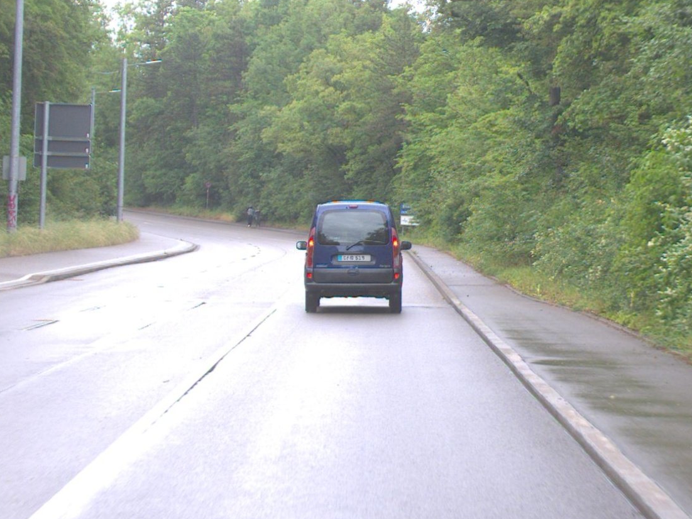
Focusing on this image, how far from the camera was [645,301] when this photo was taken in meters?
31.3

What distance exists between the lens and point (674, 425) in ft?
48.2

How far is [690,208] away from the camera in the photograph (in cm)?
2551

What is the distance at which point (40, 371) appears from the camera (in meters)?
20.3

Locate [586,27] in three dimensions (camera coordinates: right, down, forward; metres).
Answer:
(4.92, -4.74, 44.06)

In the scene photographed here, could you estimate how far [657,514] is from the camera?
10.9 meters

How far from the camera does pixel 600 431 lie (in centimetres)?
1425

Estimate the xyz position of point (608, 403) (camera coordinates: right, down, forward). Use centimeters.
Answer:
(200, 109, 1643)

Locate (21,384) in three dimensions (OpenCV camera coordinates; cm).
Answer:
(-289, 110, 1928)

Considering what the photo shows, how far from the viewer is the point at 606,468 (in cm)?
1301

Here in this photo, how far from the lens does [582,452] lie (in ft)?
45.9

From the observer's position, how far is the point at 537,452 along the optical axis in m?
13.9

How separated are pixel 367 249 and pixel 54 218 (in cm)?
4352

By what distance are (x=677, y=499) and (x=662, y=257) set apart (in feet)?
51.2

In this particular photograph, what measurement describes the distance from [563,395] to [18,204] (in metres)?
55.1
